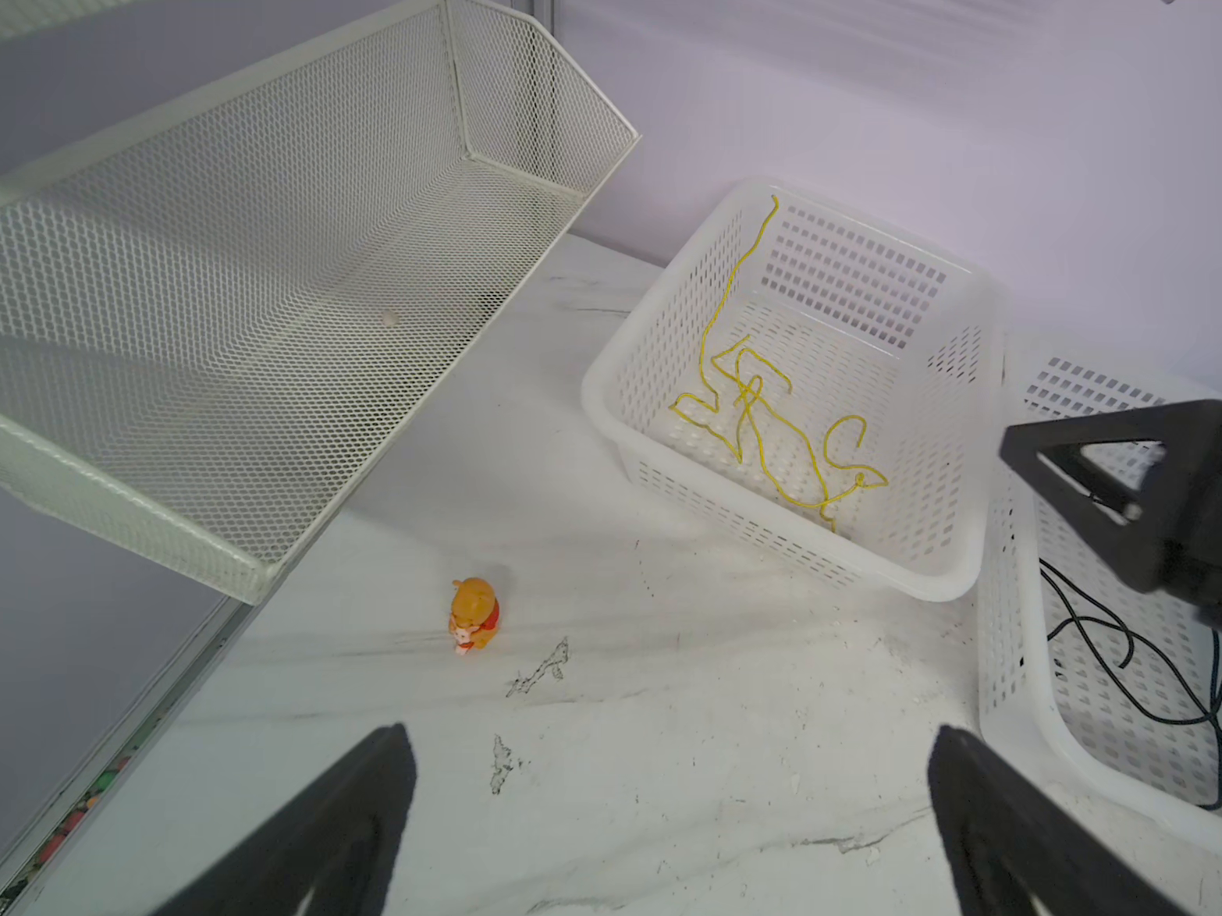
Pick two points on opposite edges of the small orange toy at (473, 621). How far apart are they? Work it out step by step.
Physical span: about 4.5 cm
Opposite edges: (471, 650), (478, 578)
Span in pixels = sqrt((478 - 471)^2 + (650 - 578)^2) = 72 px
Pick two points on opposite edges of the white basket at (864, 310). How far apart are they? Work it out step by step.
Physical span: about 26.1 cm
Opposite edges: (646, 294), (989, 468)
Span in pixels = sqrt((989 - 646)^2 + (468 - 294)^2) = 385 px
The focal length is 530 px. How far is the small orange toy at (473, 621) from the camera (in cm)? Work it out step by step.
Depth = focal length * physical span / span in pixels = 530 * 4.5 / 72 = 33.1 cm
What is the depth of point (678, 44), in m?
0.47
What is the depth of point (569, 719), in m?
0.32
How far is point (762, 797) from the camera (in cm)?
31.8
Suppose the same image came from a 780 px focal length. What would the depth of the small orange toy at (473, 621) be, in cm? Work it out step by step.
Depth = focal length * physical span / span in pixels = 780 * 4.5 / 72 = 48.8 cm
